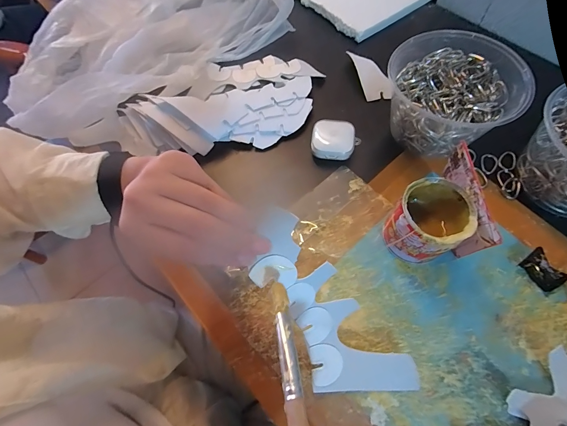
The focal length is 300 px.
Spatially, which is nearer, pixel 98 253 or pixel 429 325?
pixel 429 325

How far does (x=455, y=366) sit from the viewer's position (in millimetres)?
277

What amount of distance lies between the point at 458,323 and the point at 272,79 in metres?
0.389

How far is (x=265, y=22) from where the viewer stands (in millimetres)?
456

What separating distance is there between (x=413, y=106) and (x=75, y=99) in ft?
1.329

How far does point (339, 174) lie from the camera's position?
376 mm

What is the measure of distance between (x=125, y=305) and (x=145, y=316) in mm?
30

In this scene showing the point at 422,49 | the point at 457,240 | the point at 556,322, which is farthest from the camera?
the point at 422,49

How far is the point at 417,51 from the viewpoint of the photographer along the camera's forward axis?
36.3 cm

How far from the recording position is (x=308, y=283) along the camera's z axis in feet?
0.766

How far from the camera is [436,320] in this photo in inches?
11.63

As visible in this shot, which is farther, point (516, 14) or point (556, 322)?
point (516, 14)

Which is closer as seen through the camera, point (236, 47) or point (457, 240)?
point (457, 240)

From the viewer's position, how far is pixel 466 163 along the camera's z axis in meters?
0.278

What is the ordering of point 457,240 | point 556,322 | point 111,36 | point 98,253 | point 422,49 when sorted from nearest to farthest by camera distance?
point 457,240 → point 556,322 → point 422,49 → point 111,36 → point 98,253

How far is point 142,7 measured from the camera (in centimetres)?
44.1

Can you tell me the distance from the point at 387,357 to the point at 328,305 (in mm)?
71

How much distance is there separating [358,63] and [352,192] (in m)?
0.223

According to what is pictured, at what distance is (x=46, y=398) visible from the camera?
207mm

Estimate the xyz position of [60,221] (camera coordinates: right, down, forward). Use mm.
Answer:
(-213, 8, 286)

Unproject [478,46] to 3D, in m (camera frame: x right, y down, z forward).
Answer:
(0.228, -0.194, 0.350)

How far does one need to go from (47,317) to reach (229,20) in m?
0.458

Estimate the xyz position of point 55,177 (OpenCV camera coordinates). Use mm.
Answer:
(-199, -31, 262)
